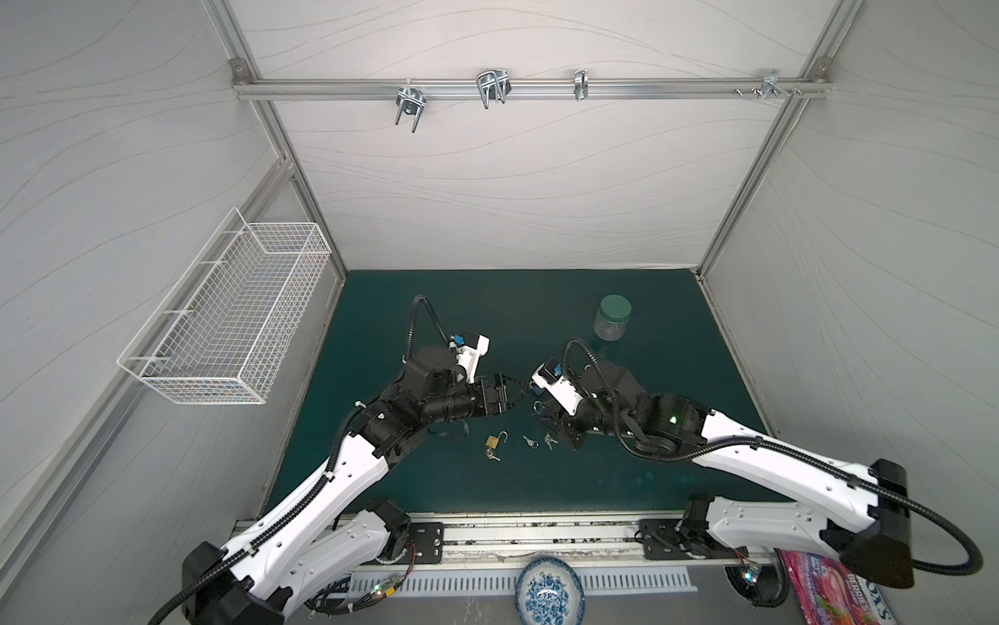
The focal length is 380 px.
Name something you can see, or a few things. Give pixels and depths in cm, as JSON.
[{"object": "brass padlock with keys", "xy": [491, 442], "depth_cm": 87.5}, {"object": "clear jar green lid", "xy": [610, 323], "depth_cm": 102.7}, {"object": "aluminium base rail", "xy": [486, 539], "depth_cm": 76.7}, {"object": "blue white patterned plate", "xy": [548, 591], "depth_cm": 69.6}, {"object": "white slotted cable duct", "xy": [463, 581], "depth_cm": 71.4}, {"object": "white wire basket", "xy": [225, 329], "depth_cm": 69.8}]
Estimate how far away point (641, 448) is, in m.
0.527
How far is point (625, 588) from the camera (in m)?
0.714
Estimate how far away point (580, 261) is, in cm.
126.1
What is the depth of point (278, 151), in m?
0.920
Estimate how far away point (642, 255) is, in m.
1.231
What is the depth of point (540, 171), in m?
0.997
